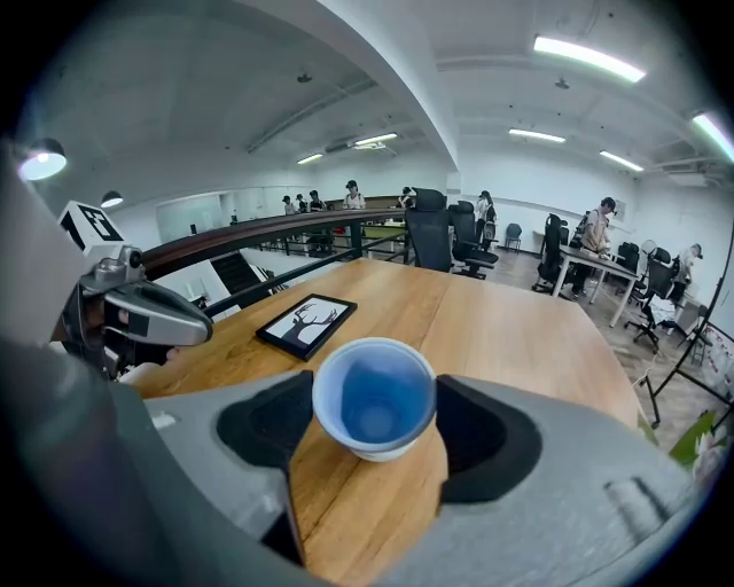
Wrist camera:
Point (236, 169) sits 4.008m from the camera.
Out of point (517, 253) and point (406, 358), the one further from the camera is point (517, 253).
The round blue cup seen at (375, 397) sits 0.110m from the camera.
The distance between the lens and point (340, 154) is 5.213m.
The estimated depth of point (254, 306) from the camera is 0.456m.
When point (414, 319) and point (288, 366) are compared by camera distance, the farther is point (414, 319).
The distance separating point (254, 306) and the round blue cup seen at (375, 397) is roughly 0.494m.
